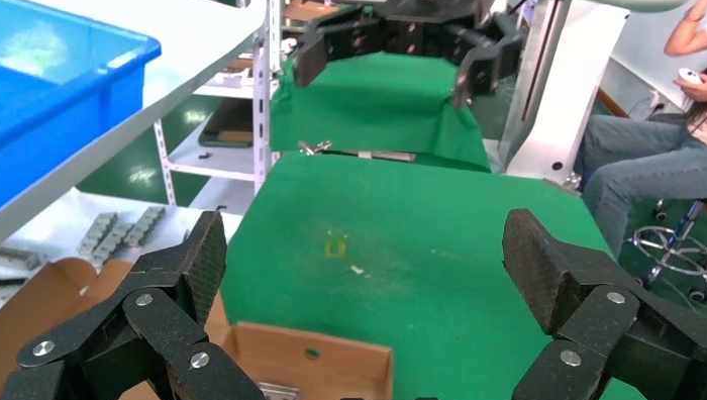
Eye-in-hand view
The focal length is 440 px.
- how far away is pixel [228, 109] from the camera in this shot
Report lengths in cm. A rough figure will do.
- Roughly 202 cm.
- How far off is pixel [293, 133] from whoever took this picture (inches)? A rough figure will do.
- Roughly 55 in.
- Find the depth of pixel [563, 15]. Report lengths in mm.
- Roughly 1633 mm.
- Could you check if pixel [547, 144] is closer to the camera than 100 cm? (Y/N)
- N.
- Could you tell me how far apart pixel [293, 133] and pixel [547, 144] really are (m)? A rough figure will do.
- Roughly 1.14 m.
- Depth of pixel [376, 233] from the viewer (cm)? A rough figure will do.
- Roughly 71 cm.
